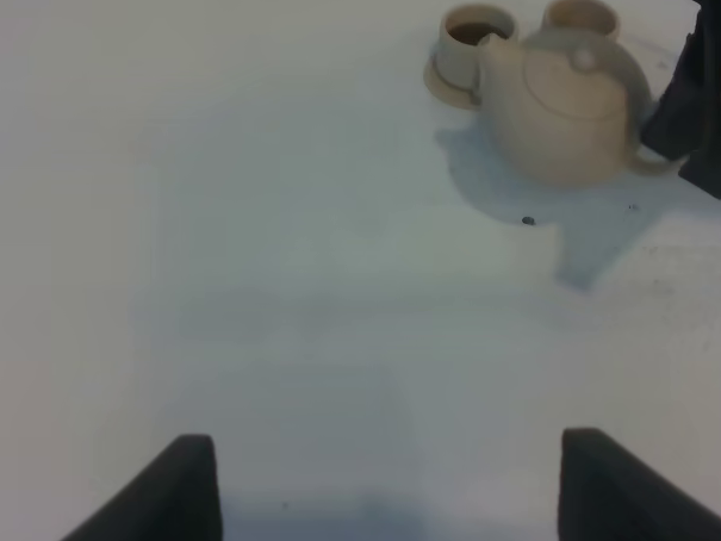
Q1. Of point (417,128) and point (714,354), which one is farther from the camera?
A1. point (417,128)

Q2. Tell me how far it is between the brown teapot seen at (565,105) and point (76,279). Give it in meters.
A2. 0.240

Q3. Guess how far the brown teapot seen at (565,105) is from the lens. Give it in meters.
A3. 0.326

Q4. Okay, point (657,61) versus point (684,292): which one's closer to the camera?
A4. point (684,292)

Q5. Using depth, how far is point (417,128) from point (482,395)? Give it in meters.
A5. 0.166

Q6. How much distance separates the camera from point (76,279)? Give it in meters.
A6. 0.345

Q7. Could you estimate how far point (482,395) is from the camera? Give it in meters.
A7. 0.321

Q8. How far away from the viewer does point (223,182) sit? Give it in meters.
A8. 0.383

